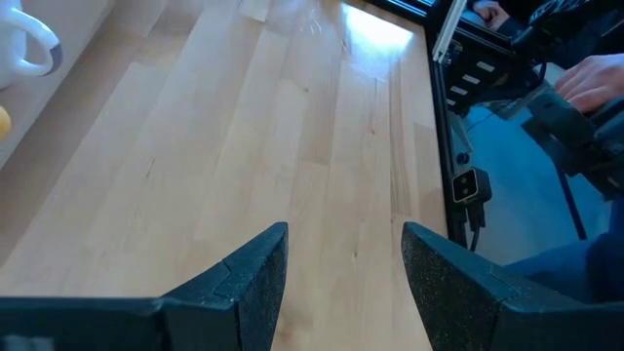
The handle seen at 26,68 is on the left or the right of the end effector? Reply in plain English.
Left, that's it.

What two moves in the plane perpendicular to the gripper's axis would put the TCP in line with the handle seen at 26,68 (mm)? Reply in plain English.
Move 257 mm to the left and 53 mm up.

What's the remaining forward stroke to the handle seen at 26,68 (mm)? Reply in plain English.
186 mm in the pointing direction.

